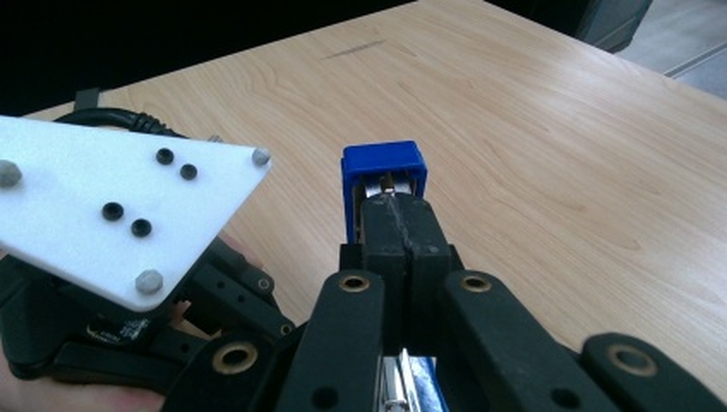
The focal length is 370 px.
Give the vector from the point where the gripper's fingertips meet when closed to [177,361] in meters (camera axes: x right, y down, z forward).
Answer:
(-0.073, 0.047, 0.016)

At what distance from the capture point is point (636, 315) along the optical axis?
0.719 ft

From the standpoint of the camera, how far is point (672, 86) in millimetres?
384

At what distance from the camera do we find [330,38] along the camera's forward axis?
458 millimetres

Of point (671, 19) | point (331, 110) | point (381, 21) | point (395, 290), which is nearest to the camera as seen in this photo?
point (395, 290)

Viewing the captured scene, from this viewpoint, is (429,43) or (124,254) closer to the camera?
(124,254)

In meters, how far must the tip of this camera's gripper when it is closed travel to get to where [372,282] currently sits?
0.043

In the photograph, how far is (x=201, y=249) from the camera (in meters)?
0.091

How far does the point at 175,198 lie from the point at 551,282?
22.3 cm

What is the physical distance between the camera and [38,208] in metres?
0.073

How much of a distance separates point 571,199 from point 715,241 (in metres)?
0.093

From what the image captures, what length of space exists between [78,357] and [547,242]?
0.256 metres

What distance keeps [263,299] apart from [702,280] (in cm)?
26.9

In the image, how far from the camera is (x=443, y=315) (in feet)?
0.238

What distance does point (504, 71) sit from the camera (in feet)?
1.334

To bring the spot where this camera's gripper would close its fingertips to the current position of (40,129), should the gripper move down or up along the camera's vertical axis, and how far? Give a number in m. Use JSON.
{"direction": "up", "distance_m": 0.023}

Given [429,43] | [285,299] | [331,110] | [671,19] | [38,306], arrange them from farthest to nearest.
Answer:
[671,19] → [429,43] → [331,110] → [285,299] → [38,306]

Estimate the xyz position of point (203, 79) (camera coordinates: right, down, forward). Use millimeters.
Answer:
(-169, -133, 393)

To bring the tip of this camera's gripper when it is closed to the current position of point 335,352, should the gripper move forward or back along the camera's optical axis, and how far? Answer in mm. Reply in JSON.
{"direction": "back", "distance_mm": 59}

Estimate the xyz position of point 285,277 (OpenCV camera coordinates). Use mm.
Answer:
(-49, 45, 236)

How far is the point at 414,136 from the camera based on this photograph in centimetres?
33.0

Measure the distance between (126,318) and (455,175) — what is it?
24.3cm

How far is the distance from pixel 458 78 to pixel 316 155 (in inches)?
7.41

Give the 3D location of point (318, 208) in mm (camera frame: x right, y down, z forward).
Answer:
(-33, 2, 274)

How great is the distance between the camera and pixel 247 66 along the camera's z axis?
413mm

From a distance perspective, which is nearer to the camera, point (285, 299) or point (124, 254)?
point (124, 254)

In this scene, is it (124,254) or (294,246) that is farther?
(294,246)
